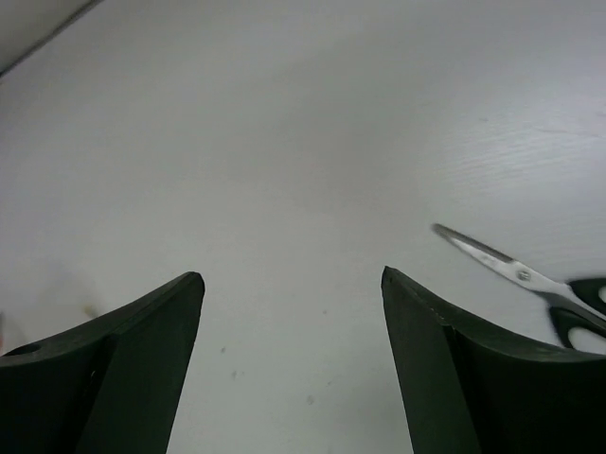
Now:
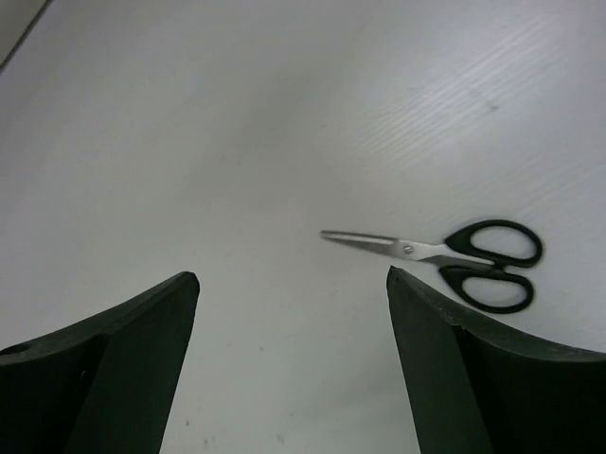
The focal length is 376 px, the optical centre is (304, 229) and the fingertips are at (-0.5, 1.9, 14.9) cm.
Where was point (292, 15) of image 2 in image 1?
out of view
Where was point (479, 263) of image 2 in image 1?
[600, 318]
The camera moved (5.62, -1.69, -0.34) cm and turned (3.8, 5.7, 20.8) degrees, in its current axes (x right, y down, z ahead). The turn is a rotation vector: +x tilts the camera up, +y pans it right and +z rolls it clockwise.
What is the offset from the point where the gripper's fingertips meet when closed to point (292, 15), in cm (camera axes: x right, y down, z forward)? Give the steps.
Same point in image 1: out of view, so can't triangulate
Depth ~ 31.0 cm
Right of the camera ~ -1.1 cm
Down from the camera ~ -17.9 cm
From the fingertips = (right, down, depth) - fingertips = (-1.1, -17.9, 31.0) - (-0.5, 1.9, 14.9) = (-0.6, -19.8, 16.1) cm
Is that point where the fingertips would close? no
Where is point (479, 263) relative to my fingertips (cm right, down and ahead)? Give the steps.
Same point in image 1: (600, 318)
Lens distortion: small
With the camera's turn undone = (600, 318) rotated by (-3.8, -5.7, -20.8) degrees = (562, 239)
Parallax in x = 562 - 479 = 83 px
Pixels from centre = 562 - 304 = 258 px
Depth = (focal length * move right - pixels from centre * move ahead) / parallax = (376 * 5.62 - 258 * (-0.34)) / 83 = (2113.12 - (-87.72)) / 83 = 2200.84 / 83 = 26.5 cm
Right of the camera = (x - centre x) * depth / focal length = (479 - 304) * 26.5 / 376 = 12.3 cm
Down from the camera = (y - centre y) * depth / focal length = (263 - 229) * 26.5 / 376 = 2.4 cm
From the fingertips = (right, down, depth) - fingertips = (12.3, 2.4, 26.5) - (-0.5, 1.9, 14.9) = (12.8, 0.5, 11.6) cm
Is that point where the fingertips would close? no
